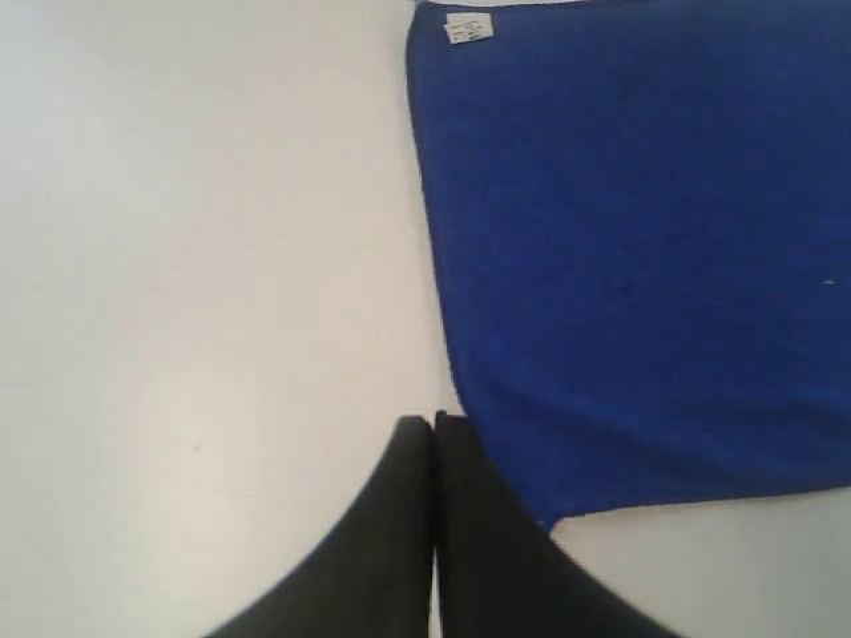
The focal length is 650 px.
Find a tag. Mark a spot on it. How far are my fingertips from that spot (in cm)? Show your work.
Where the fingertips would meet: pixel (432, 464), depth ~ 12.0 cm
Tag: pixel (466, 27), depth ~ 39.0 cm
Forward = object depth - fingertip depth = 39.0 - 12.0 = 27.0 cm
Right of the fingertips ~ 2.4 cm
Down from the fingertips ~ -18.7 cm
Distance = sqrt(forward**2 + right**2 + down**2) = sqrt(27.0**2 + 2.4**2 + (-18.7)**2) = 32.9 cm
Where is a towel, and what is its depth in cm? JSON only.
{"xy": [638, 254], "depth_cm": 34.3}
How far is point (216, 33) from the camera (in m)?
0.408
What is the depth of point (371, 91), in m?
0.394
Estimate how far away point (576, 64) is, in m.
0.374
